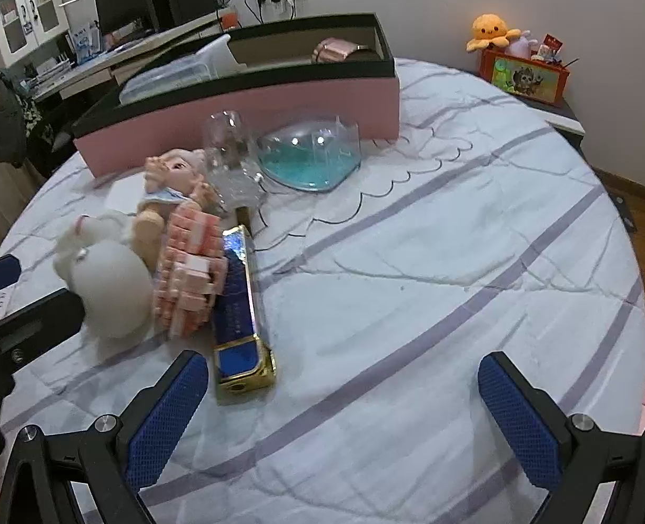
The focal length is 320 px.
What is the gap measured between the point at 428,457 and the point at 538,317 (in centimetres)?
7.5

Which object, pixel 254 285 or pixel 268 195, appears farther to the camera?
pixel 268 195

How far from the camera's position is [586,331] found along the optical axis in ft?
0.35

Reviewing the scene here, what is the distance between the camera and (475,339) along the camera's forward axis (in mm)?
115

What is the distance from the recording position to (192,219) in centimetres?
11.9

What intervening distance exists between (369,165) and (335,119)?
4.4 centimetres

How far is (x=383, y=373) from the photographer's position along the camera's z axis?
0.373ft

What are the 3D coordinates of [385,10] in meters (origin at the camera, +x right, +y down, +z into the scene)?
(0.238, -1.016, 0.999)

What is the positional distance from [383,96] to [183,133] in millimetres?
148

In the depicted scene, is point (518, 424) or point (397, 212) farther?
point (397, 212)

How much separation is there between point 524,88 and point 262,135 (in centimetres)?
113.5

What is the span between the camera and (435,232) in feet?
0.50

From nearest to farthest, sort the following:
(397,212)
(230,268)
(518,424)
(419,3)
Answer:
1. (518,424)
2. (230,268)
3. (397,212)
4. (419,3)

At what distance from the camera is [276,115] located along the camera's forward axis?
206 millimetres

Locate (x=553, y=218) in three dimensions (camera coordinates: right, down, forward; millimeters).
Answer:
(130, -25, 148)

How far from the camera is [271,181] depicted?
0.638 ft

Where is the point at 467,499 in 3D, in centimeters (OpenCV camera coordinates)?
(4.7, 7.9, 7.8)

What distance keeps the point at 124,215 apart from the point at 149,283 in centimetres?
5.0

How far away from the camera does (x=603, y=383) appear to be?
8.9 centimetres

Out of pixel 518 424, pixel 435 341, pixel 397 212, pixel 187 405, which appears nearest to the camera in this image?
pixel 518 424

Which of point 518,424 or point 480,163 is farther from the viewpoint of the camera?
point 480,163

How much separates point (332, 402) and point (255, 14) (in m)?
1.60

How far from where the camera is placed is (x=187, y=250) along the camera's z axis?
0.372 feet
